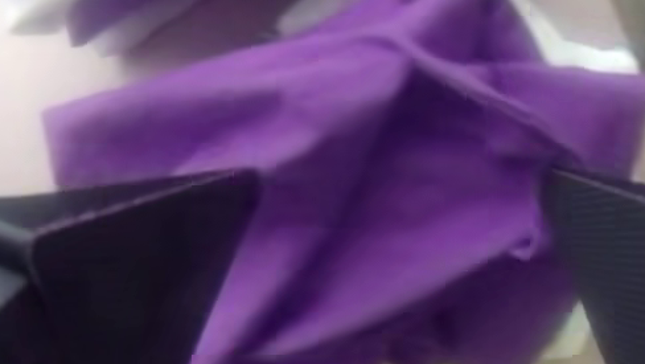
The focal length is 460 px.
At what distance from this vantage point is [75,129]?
0.18 meters

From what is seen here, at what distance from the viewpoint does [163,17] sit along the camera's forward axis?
275 mm

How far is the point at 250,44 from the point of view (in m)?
0.27

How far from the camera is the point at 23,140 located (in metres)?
0.40

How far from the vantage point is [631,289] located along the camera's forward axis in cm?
6.7

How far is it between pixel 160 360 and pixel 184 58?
0.827ft

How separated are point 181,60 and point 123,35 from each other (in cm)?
4.6

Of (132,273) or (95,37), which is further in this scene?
(95,37)

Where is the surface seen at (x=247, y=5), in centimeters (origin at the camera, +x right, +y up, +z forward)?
(-4.9, 10.6, 26.4)

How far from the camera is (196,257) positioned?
0.281 feet

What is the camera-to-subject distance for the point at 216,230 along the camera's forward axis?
0.306ft

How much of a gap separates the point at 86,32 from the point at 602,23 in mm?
306

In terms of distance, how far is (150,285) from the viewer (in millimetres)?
71

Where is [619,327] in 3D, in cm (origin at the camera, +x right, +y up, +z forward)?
(5.4, -3.2, 7.1)

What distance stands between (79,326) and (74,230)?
0.01m

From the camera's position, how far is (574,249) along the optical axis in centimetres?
8.8

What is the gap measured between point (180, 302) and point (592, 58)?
0.20 m

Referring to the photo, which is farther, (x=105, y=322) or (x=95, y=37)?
(x=95, y=37)

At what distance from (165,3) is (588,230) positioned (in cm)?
26.4

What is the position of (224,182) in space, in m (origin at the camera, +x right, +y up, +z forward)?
(-0.020, -0.001, 0.093)
